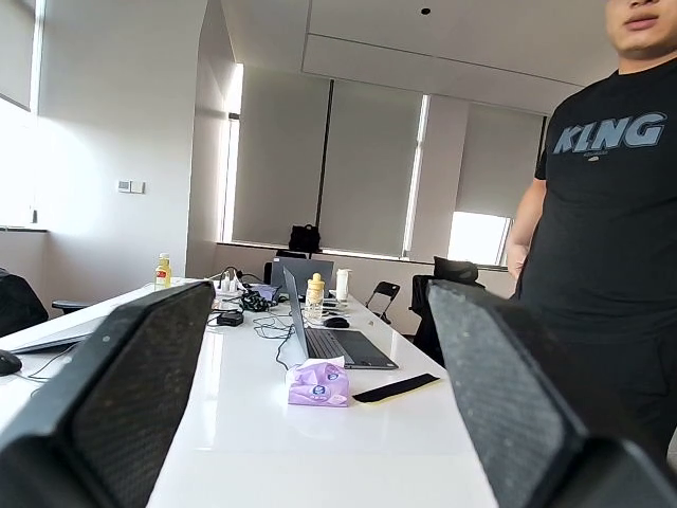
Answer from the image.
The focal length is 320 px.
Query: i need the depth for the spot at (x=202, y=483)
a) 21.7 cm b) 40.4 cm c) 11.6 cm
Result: b
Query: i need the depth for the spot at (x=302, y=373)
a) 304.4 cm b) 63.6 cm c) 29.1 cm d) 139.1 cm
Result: b
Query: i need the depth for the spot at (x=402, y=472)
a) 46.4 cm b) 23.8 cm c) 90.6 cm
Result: a
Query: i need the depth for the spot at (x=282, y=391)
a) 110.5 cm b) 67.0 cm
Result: b
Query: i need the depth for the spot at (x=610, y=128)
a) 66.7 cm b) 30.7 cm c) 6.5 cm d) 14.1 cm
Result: a
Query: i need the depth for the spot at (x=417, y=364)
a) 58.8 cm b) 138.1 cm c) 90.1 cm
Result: c
